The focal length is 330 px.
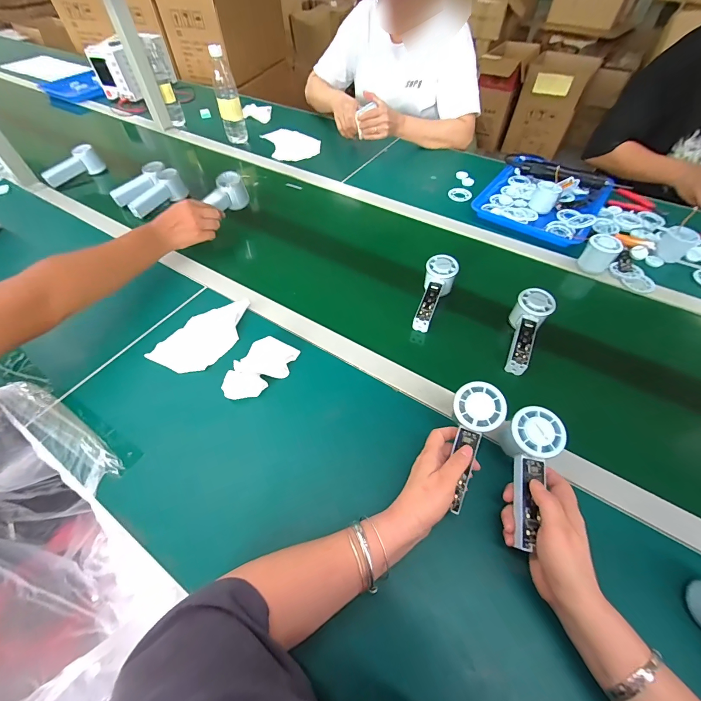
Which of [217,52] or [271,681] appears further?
[217,52]

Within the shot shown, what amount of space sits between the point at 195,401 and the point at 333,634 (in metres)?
0.350

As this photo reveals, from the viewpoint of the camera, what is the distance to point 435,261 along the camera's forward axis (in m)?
0.610

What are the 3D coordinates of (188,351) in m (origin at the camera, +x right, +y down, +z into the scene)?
(-0.273, 0.001, 0.552)

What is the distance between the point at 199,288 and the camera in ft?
2.153

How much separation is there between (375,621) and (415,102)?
4.234 ft

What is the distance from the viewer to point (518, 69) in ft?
6.610

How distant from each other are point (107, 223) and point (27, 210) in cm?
33.7

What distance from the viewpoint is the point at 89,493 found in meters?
0.427

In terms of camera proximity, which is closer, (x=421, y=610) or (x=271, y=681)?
(x=271, y=681)

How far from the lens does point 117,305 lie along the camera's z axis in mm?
639

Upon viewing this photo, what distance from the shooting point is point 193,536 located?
0.396 m

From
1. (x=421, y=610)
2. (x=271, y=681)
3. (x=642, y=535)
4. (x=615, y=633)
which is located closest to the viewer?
(x=271, y=681)

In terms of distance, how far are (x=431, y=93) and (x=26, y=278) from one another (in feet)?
3.657

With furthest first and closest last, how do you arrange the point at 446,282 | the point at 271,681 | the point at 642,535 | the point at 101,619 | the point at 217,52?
the point at 217,52
the point at 101,619
the point at 446,282
the point at 642,535
the point at 271,681

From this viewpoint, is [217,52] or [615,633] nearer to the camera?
[615,633]

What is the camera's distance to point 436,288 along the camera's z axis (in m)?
0.593

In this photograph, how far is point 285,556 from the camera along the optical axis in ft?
1.109

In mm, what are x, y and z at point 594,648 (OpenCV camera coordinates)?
(221, 269, 296)

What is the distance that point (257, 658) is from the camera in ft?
0.808

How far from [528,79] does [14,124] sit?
2713mm

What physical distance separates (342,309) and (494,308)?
309 millimetres

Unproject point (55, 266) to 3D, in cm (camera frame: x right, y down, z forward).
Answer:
(-42.9, -12.2, 47.5)
